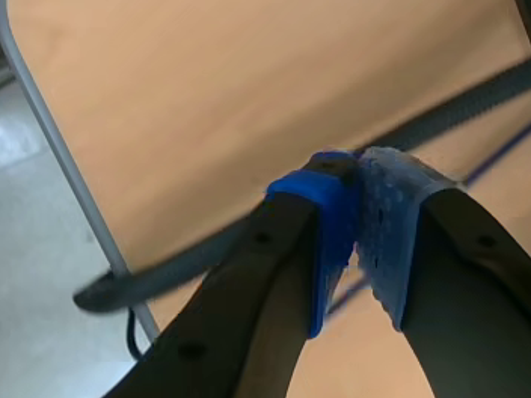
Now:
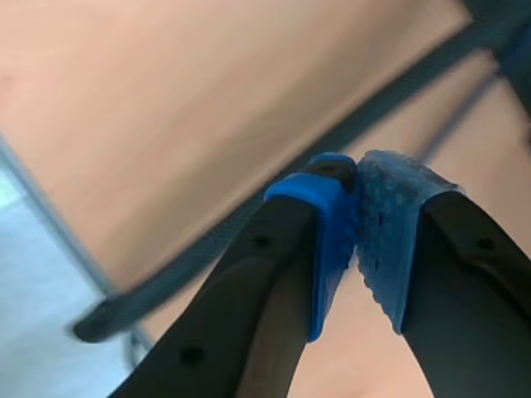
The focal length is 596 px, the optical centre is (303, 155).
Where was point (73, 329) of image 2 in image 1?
[73, 297]
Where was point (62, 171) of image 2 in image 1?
[94, 136]
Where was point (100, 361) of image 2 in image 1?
[84, 329]
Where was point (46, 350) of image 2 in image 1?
[35, 309]
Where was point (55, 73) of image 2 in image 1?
[104, 35]
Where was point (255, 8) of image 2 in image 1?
[318, 4]
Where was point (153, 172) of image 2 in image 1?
[185, 153]
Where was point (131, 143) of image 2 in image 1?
[169, 120]
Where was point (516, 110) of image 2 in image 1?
out of view
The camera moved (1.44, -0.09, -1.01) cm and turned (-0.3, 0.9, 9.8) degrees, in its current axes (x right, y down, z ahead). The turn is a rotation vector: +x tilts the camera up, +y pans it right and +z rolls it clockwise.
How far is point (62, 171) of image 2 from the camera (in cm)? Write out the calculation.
Match in image 1: (94, 136)
Lens distortion: small
Corrected for the turn = (94, 136) rotated by (0.3, -0.9, -9.8) degrees = (83, 170)
Disparity in x = 83 − 62 = 21 px
Pixels from centre = 83 − 303 = -220 px
Depth = (focal length × move right − pixels from centre × move ahead) / disparity = (596 × 1.44 − (-220) × (-1.01)) / 21 = (858.24 − 222.2) / 21 = 636.04 / 21 = 30.3 cm
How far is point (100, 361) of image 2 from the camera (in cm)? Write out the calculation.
Match in image 1: (84, 329)
Lens distortion: small
Corrected for the turn = (84, 329) rotated by (0.3, -0.9, -9.8) degrees = (107, 362)
Disparity in x = 107 − 100 = 7 px, too small to triangulate
Depth by eye ≈ 102.3 cm
